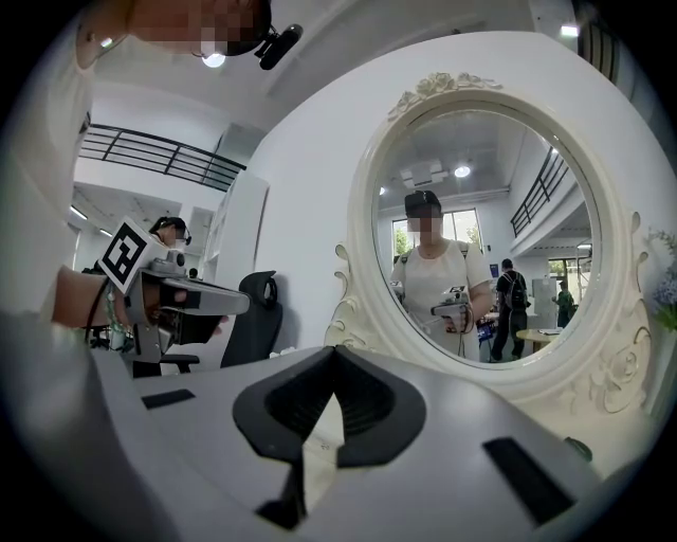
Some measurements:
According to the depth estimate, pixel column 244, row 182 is 103.2 centimetres from the camera.
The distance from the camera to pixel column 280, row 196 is 95.1 centimetres.
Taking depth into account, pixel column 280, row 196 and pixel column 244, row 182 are 40.0 centimetres apart.
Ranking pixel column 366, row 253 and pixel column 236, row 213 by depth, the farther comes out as pixel column 236, row 213.
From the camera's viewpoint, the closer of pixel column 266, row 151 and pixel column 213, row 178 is pixel column 266, row 151.
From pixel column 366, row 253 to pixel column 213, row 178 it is 388.9 centimetres.
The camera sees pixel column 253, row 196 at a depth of 108.6 centimetres.
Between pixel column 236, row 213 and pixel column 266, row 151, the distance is 141.8 centimetres.
